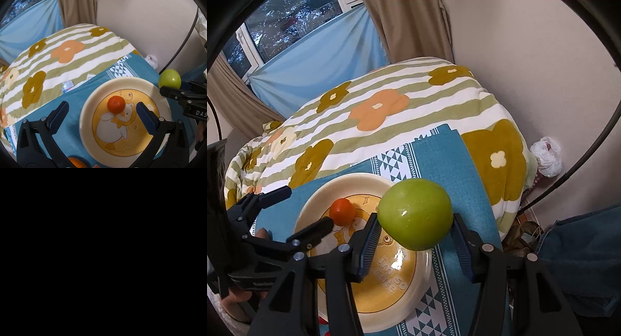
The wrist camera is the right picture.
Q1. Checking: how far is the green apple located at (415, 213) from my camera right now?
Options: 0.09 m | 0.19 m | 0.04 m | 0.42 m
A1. 0.09 m

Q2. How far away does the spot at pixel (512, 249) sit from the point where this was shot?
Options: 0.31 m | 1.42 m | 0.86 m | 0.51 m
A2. 0.51 m

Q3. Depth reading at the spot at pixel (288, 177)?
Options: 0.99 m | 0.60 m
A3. 0.60 m

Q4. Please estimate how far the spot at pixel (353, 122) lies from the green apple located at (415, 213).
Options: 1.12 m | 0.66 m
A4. 0.66 m

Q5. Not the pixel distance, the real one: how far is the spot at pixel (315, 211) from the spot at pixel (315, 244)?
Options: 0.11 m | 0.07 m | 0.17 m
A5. 0.11 m

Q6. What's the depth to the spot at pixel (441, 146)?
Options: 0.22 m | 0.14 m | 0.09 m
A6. 0.22 m

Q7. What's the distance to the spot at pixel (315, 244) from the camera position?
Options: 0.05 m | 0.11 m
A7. 0.11 m

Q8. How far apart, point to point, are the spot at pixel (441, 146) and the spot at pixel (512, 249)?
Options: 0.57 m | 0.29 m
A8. 0.57 m

